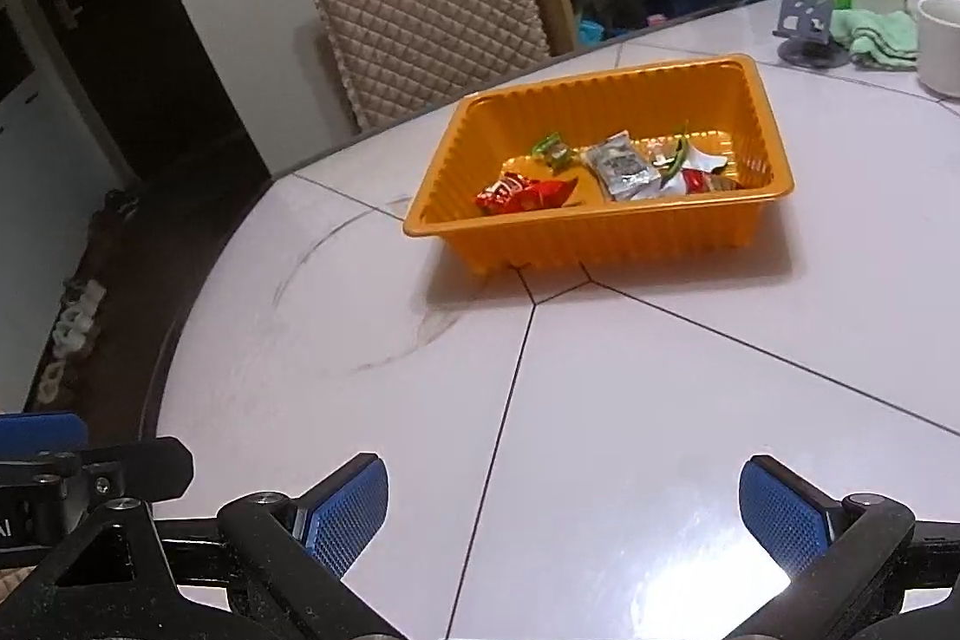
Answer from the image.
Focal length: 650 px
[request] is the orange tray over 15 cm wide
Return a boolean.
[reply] true
